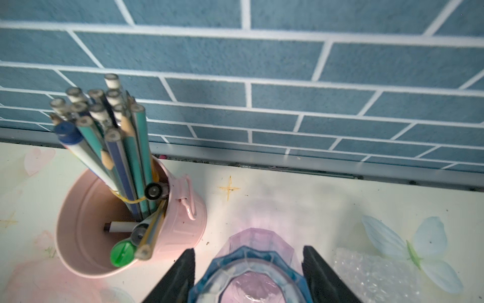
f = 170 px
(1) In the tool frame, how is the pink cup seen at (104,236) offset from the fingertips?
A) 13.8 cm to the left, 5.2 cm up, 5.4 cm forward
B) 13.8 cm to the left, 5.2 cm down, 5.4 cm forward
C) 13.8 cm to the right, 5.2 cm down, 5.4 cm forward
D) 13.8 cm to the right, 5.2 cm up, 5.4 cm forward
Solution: B) 13.8 cm to the left, 5.2 cm down, 5.4 cm forward
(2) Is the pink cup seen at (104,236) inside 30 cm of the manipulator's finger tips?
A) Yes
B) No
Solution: A) Yes
